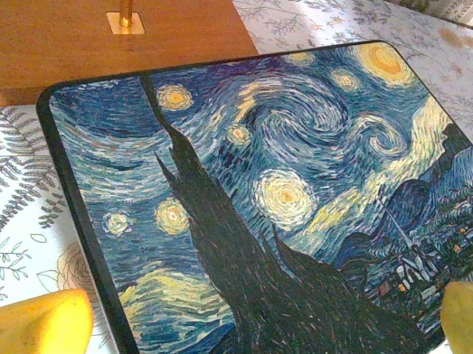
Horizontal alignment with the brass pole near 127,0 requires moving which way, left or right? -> Left
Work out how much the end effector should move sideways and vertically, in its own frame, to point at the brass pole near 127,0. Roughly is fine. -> 10 cm to the left, 8 cm up
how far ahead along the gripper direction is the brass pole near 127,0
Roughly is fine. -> 22 cm
